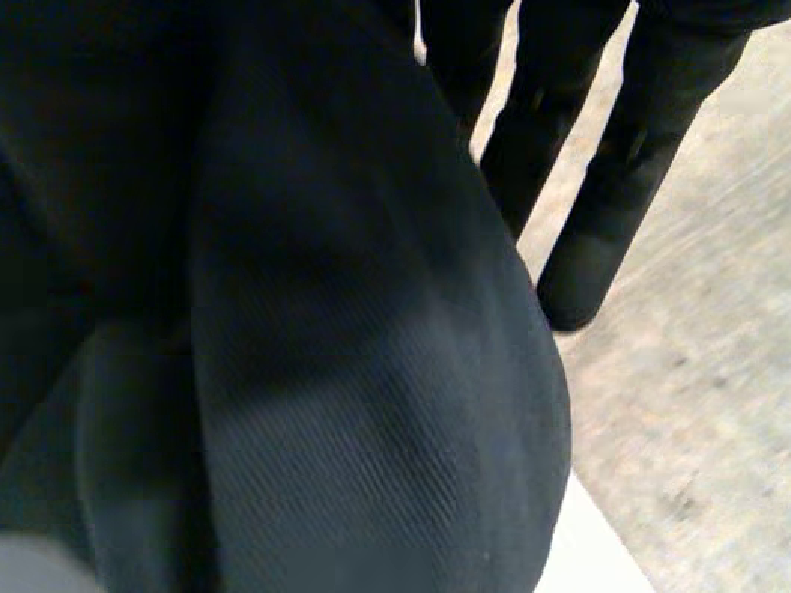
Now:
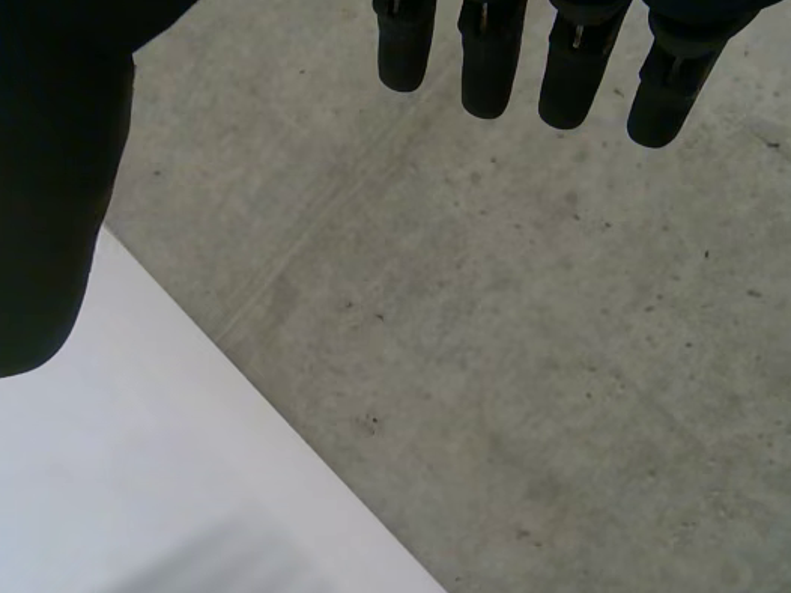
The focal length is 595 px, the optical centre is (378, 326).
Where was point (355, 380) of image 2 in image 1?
[672, 449]
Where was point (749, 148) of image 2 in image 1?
out of view
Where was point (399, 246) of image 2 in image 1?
[764, 305]
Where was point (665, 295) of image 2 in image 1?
out of view
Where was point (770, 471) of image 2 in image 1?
out of view
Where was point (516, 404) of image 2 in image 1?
out of view
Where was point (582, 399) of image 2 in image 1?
out of view
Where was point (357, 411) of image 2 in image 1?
[667, 487]
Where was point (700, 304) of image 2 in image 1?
out of view
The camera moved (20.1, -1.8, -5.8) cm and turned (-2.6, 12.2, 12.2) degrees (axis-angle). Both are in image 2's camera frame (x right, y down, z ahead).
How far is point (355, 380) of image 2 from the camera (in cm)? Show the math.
Same point in image 1: (672, 449)
Lens distortion: small
Without the rotation = (672, 449) rotated by (2.6, -12.2, -12.2) degrees = (541, 366)
Shift in x = 541 - 355 = 186 px
Pixels from centre = 541 - 378 = 163 px
Depth = (focal length * move right - pixels from centre * move ahead) / shift = (595 * 20.1 - 163 * (-5.8)) / 186 = (11959.5 - (-945.4)) / 186 = 12904.9 / 186 = 69.4 cm
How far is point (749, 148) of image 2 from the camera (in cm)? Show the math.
Same point in image 1: out of view, so can't triangulate
Depth ~ 58.1 cm
